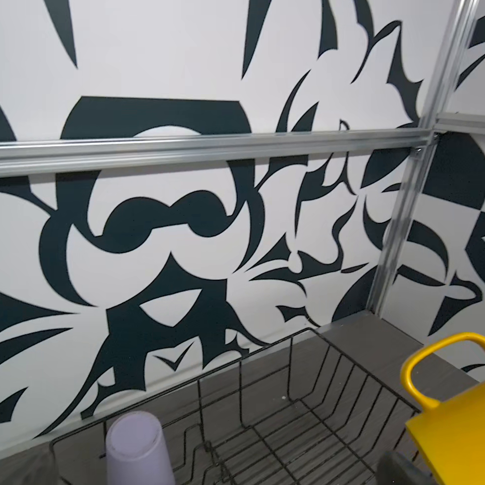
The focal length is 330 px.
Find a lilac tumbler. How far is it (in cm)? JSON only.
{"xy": [136, 448], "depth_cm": 34.5}
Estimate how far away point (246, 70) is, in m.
0.486
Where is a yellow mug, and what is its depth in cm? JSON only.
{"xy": [479, 433], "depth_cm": 20.3}
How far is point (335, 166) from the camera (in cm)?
66.5
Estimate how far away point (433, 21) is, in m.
0.605
